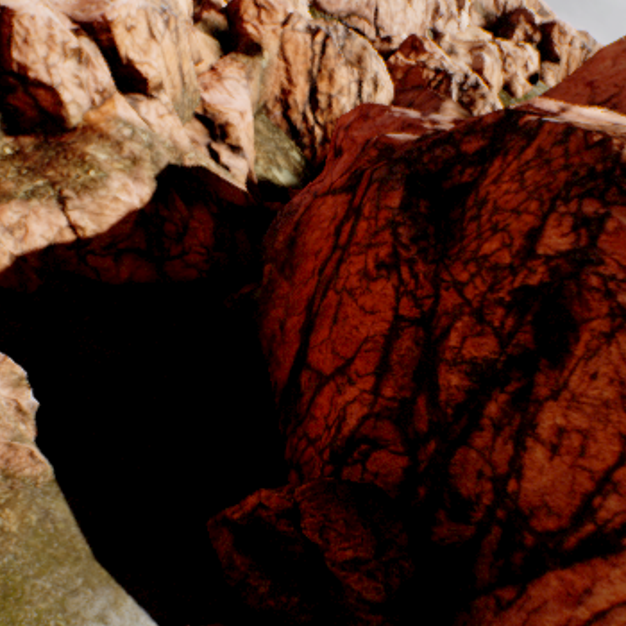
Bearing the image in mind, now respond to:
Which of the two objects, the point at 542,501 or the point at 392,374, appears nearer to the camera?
the point at 542,501

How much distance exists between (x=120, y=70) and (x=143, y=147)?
12.0ft

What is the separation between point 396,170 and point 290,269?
18.3ft

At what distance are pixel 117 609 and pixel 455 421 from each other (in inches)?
318

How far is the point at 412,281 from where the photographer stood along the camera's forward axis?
14.1m

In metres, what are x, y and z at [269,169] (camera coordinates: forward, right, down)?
(32.54, -2.40, -8.00)

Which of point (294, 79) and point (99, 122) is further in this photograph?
point (294, 79)

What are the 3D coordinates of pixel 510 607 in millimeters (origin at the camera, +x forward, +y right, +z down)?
(12251, 4373, 6499)

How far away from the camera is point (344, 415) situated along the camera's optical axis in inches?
565

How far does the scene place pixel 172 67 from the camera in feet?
83.7

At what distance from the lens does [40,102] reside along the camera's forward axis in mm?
20763

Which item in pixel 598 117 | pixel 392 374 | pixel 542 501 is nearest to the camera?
pixel 542 501

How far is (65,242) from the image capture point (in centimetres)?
1937

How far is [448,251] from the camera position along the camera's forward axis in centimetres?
1475

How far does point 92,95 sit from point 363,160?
10.8 m

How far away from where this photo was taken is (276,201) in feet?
101

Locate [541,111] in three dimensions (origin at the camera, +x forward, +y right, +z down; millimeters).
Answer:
(15659, 6204, -5415)

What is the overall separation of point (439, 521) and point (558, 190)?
796 centimetres

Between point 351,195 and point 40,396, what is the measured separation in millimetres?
10514

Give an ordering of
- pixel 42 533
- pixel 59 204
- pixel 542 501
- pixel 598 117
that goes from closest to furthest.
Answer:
1. pixel 42 533
2. pixel 542 501
3. pixel 598 117
4. pixel 59 204

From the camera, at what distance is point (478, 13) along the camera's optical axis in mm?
68658

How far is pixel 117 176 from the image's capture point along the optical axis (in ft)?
67.3

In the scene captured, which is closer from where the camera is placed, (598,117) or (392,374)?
(392,374)
